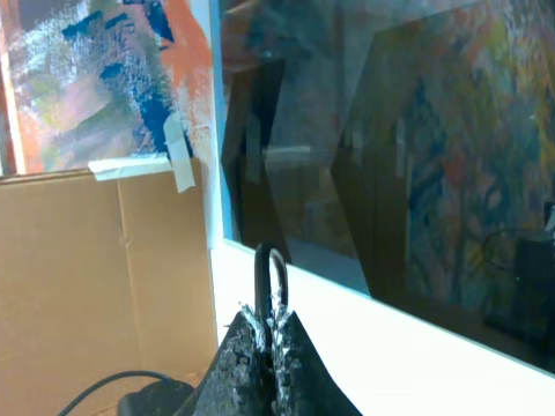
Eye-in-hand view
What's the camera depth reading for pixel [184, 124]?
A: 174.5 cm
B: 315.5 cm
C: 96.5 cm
C
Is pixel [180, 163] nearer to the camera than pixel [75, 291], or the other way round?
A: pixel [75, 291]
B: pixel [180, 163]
A
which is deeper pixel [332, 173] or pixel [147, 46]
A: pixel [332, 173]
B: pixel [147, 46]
B
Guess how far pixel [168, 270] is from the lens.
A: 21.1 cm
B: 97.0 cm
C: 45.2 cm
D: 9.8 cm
B
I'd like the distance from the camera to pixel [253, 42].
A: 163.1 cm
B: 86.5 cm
B
